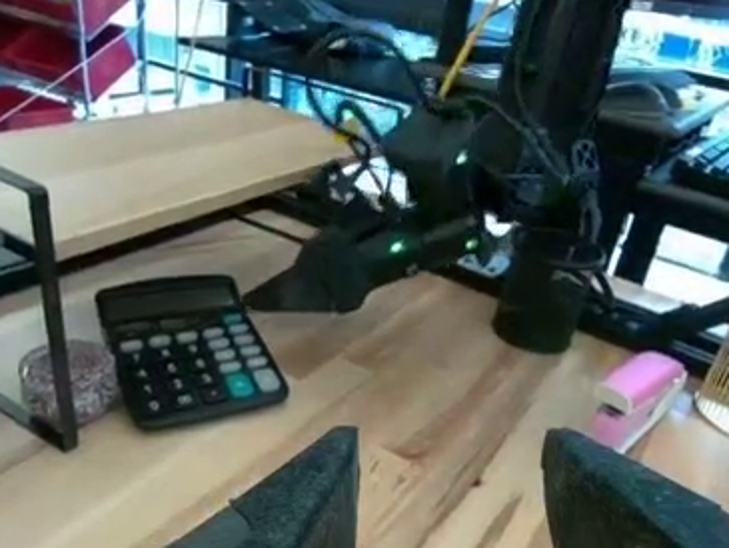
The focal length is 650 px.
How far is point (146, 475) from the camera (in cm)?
43.8
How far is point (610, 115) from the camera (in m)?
0.998
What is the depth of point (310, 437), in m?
0.495
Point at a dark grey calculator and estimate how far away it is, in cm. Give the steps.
Pixel: (198, 373)
Edges: (117, 364), (255, 330)
Size in the image = √((255 − 117)² + (364 − 330)²) = 142 px
Physical size ≈ 11.2 cm
Distance = focal length × physical size ÷ size in the image = 650 × 11.2 ÷ 142 = 51.3 cm
